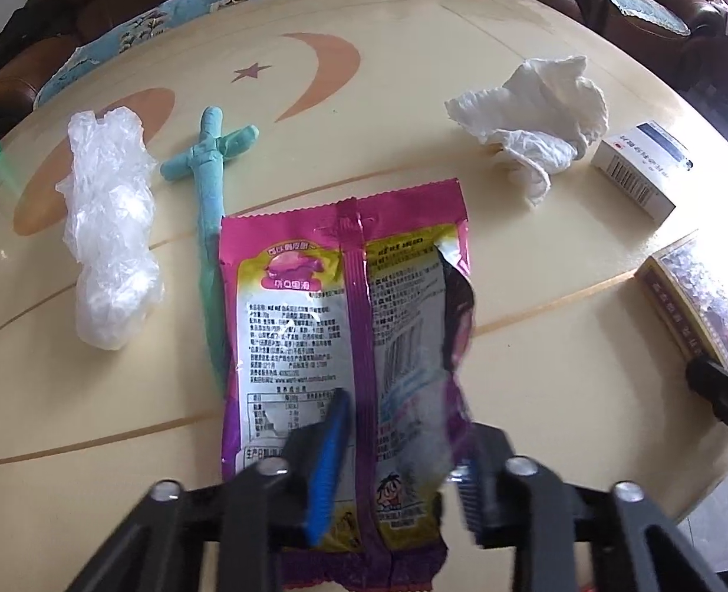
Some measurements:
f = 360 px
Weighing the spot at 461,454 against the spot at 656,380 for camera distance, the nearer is the spot at 461,454.
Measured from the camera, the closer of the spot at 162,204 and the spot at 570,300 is the spot at 570,300.
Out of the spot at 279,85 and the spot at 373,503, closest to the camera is the spot at 373,503.
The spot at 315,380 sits 12.7 centimetres from the camera.
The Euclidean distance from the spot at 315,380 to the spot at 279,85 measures 24.7 centimetres.
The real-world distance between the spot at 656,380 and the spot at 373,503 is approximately 13.5 centimetres.
